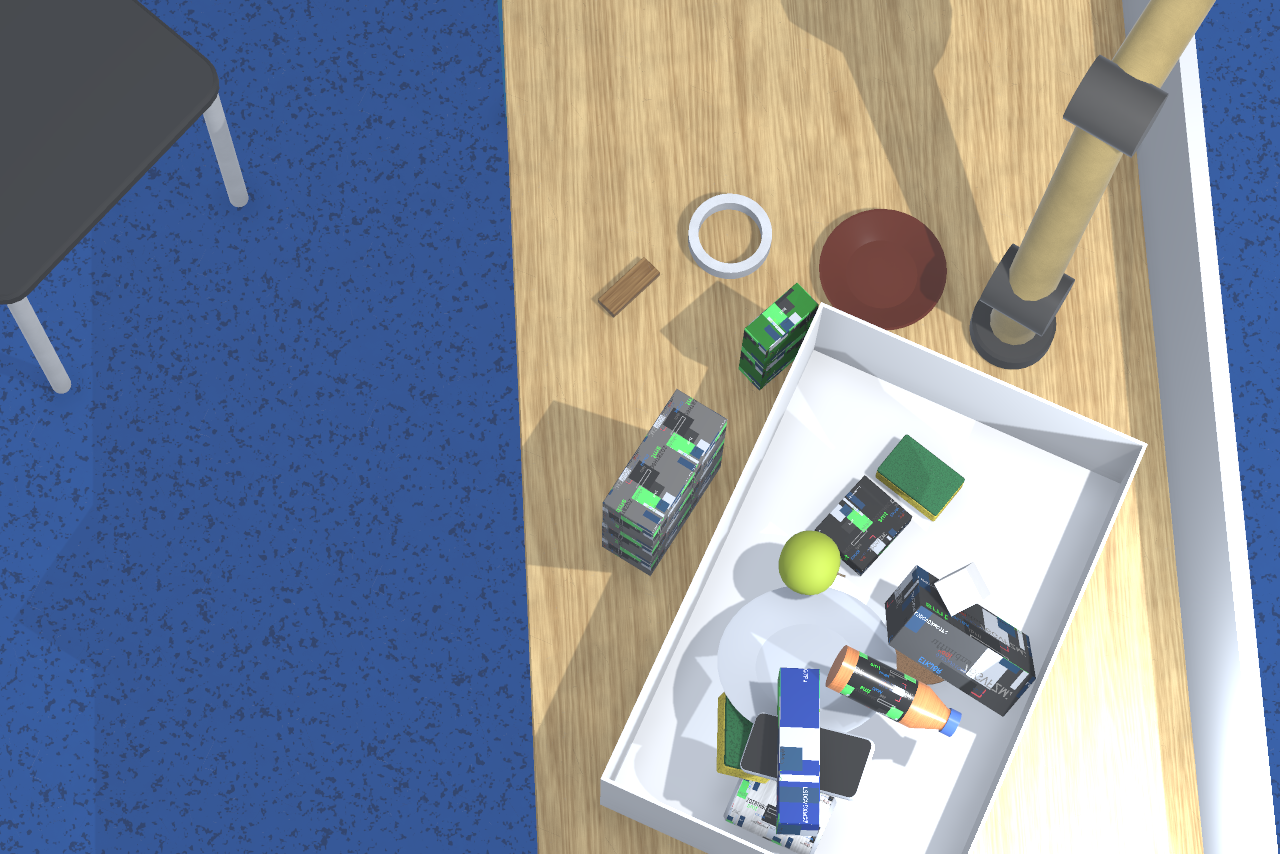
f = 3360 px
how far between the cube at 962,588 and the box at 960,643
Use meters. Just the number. 0.06
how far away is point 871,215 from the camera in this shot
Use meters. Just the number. 3.99
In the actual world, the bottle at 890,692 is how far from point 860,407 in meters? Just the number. 0.40
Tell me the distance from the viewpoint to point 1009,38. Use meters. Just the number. 4.08
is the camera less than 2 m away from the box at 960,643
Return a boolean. false
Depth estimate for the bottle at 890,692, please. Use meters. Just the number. 3.70
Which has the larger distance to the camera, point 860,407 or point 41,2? point 41,2
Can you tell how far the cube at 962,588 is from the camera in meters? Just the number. 3.73
